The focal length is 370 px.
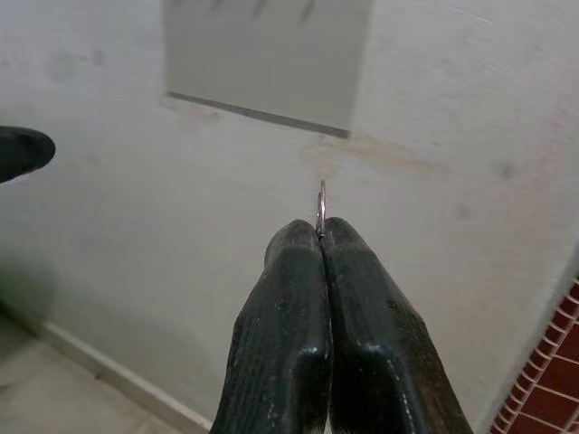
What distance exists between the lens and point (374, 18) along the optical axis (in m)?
0.360

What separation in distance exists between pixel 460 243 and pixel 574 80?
0.605 feet

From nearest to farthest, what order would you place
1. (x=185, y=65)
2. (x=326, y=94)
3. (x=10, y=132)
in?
(x=10, y=132), (x=326, y=94), (x=185, y=65)

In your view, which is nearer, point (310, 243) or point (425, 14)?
point (310, 243)

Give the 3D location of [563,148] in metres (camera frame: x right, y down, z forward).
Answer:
(0.248, -0.058, 0.327)

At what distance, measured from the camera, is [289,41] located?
0.411m

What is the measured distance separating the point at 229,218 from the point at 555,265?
0.420m

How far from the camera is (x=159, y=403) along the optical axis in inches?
37.00

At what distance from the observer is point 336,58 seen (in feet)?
1.294

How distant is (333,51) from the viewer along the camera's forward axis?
393 mm

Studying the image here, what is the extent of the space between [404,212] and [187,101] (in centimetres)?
33.8

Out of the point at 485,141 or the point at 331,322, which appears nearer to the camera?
the point at 331,322

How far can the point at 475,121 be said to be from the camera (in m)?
0.353

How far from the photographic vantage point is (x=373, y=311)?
2.38 inches

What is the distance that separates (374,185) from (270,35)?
0.697 feet

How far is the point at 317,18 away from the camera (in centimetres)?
38.7

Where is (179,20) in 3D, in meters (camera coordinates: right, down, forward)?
(-0.143, -0.253, 0.478)

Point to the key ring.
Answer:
(322, 205)
